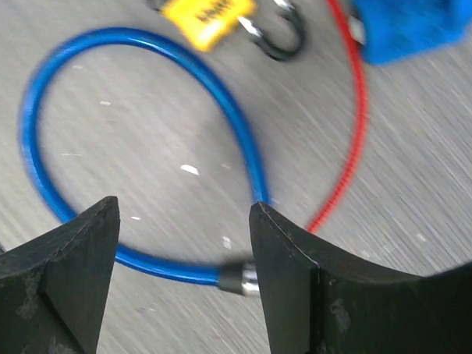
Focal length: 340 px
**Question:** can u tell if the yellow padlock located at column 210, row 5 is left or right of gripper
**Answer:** Right

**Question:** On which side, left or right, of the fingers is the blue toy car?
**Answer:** Right

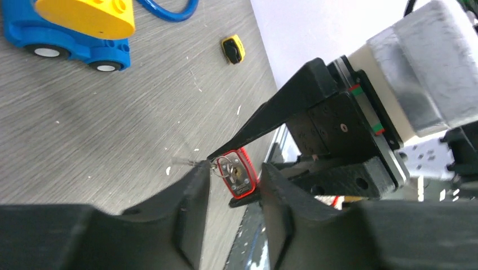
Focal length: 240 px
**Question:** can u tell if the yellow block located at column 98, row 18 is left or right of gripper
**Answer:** Left

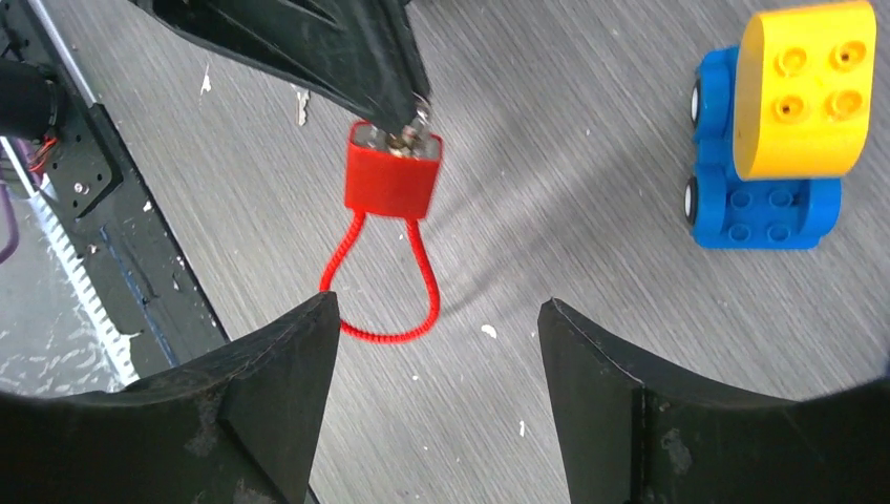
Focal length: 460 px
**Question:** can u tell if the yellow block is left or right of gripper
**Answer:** Right

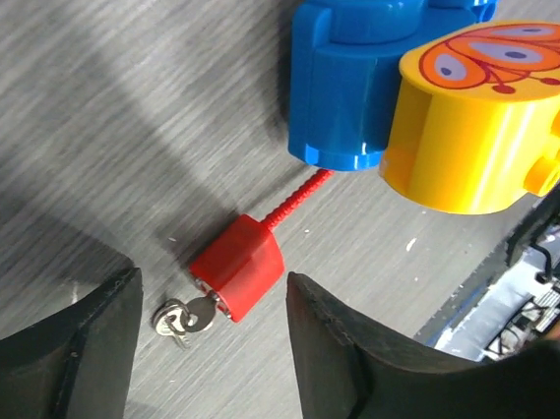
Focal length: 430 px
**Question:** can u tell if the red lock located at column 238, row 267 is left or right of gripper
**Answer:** Right

